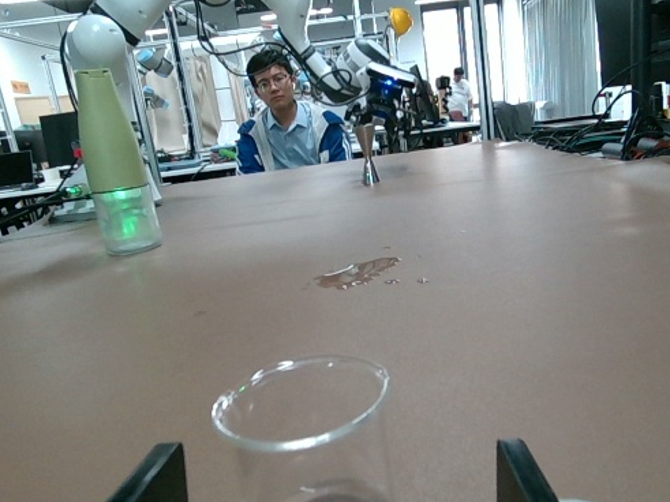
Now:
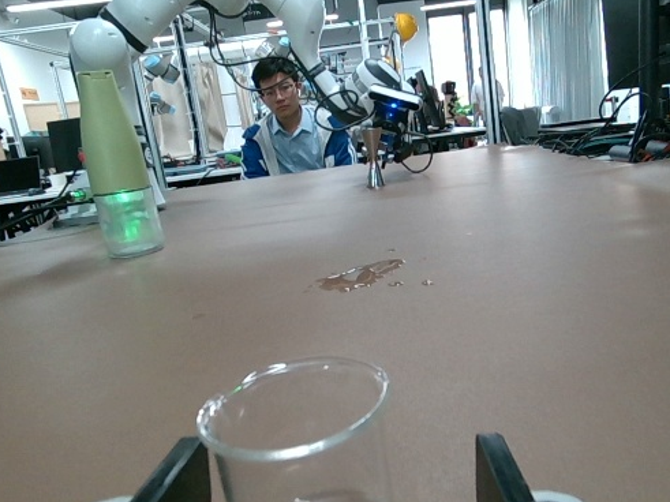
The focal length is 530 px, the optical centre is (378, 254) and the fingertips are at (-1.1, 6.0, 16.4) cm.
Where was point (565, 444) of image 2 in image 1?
[554, 436]
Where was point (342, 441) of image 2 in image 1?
[345, 434]
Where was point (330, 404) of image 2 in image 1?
[333, 399]
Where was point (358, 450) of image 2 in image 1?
[359, 443]
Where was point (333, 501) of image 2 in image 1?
[336, 489]
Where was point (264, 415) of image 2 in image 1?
[271, 409]
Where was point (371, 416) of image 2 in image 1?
[373, 411]
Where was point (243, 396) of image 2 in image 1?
[252, 392]
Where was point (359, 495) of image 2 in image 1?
[360, 484]
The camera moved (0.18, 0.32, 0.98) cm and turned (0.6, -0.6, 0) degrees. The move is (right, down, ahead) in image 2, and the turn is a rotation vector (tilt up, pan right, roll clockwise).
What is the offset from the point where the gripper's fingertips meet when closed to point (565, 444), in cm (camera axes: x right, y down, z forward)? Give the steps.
In image 1: (554, 436)
Lens distortion: small
Corrected for the turn = (554, 436) rotated by (-0.6, 0.6, 0) degrees = (561, 443)
Parallax in x = 561 − 565 = -4 px, too small to triangulate
Estimated depth ≈ 19.9 cm
Right of the camera = (x − centre x) × depth / focal length = (565 − 378) × 19.9 / 530 = 7.0 cm
Down from the camera = (y − centre y) × depth / focal length = (444 − 254) × 19.9 / 530 = 7.1 cm
Offset = (right, down, depth) − fingertips = (7.0, 7.1, 19.9) − (-1.1, 6.0, 16.4) = (8.1, 1.1, 3.5) cm
If I closed now, would that point be between the fingertips? no
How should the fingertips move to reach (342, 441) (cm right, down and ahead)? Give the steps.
In image 1: (345, 434)
Lens distortion: small
Corrected for the turn = (345, 434) rotated by (-0.6, 0.6, 0) degrees = (350, 440)
Parallax in x = 350 − 342 = 8 px, too small to triangulate
Estimated depth ≈ 14.4 cm
Right of the camera = (x − centre x) × depth / focal length = (342 − 378) × 14.4 / 530 = -1.0 cm
Down from the camera = (y − centre y) × depth / focal length = (441 − 254) × 14.4 / 530 = 5.1 cm
Offset = (right, down, depth) − fingertips = (-1.0, 5.1, 14.4) − (-1.1, 6.0, 16.4) = (0.1, -0.9, -2.0) cm
If I closed now, would that point be between the fingertips? maybe
